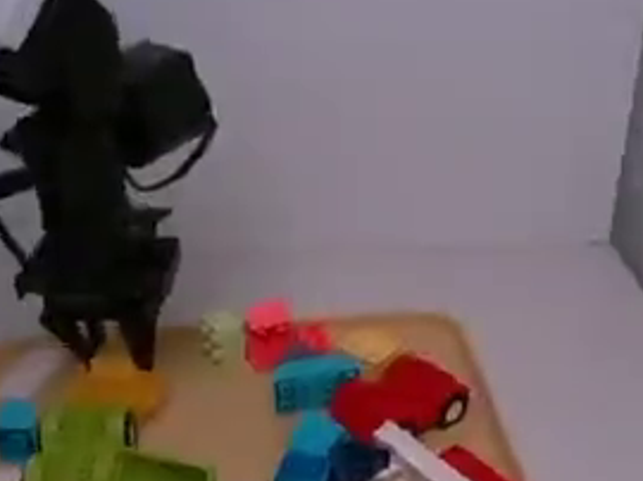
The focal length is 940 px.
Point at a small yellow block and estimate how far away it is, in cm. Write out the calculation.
Location: (110, 382)
Endpoints: (75, 374), (166, 396)
Apparent span = √((166 − 75)² + (396 − 374)²) = 94 px
True span ≈ 6.8 cm
Distance from the camera = focal length × true span ÷ apparent span = 940 × 6.8 ÷ 94 = 68.0 cm
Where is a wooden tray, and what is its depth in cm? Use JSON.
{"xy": [215, 422], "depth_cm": 67.2}
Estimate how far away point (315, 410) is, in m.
0.680
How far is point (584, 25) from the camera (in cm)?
79.3
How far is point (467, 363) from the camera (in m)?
0.731
